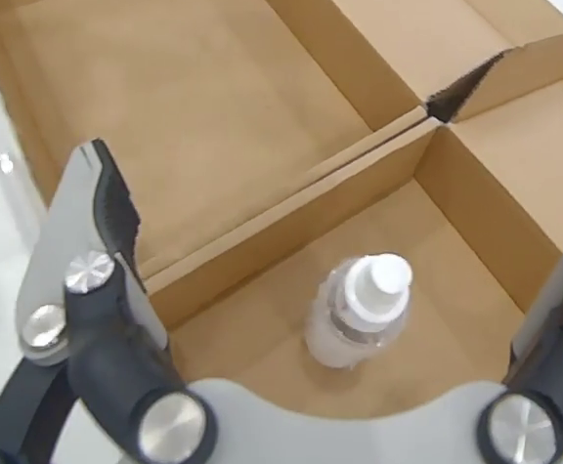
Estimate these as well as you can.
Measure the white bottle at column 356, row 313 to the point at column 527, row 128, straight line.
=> roughly 19.6cm
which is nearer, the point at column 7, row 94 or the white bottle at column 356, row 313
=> The white bottle at column 356, row 313 is the nearer one.
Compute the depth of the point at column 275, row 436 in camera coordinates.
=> Approximately 6.7cm.
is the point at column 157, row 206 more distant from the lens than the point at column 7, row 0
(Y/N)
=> N
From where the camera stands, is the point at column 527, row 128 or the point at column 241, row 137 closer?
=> Going with the point at column 527, row 128.
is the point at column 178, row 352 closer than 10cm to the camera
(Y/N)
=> N
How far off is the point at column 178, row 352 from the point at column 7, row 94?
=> I'd say 17.9cm.
